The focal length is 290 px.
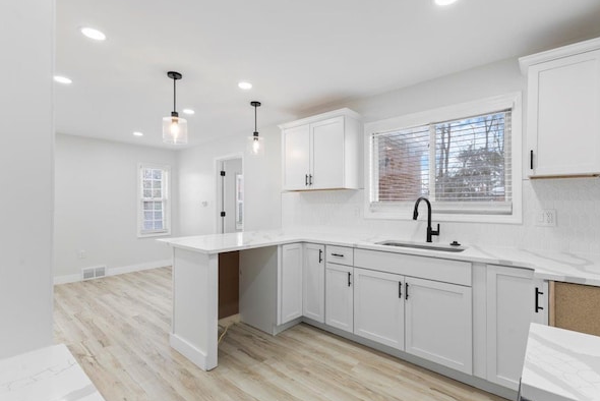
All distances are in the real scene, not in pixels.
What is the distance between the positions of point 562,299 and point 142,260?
20.7 ft

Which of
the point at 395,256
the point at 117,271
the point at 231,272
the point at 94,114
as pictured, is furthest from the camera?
the point at 117,271

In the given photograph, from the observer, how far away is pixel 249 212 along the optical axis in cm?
484

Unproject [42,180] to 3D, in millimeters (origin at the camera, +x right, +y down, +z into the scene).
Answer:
(-629, -48, 739)

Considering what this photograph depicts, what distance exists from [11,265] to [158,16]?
1.90 metres

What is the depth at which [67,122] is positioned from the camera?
447 centimetres

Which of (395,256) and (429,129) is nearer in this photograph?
(395,256)

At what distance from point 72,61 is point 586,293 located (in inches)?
159

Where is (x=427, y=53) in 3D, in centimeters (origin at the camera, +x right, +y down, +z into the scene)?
(105, -120, 240)

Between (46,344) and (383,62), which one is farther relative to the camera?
(383,62)

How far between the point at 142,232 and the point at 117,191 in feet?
3.01

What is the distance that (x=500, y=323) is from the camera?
191 centimetres

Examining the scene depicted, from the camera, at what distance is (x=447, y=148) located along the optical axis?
2794mm

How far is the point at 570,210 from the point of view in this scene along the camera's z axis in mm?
2114

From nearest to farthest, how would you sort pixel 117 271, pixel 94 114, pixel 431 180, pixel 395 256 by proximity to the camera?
pixel 395 256 < pixel 431 180 < pixel 94 114 < pixel 117 271

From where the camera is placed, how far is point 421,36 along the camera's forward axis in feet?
7.10

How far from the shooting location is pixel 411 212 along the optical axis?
3.01 metres

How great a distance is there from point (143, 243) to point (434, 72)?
579cm

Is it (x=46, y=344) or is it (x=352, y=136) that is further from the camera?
(x=352, y=136)

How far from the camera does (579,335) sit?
2.73ft

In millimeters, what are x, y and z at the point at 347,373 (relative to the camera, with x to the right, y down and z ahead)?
(373, 1352, 2260)

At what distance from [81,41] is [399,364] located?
140 inches

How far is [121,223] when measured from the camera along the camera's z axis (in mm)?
5636
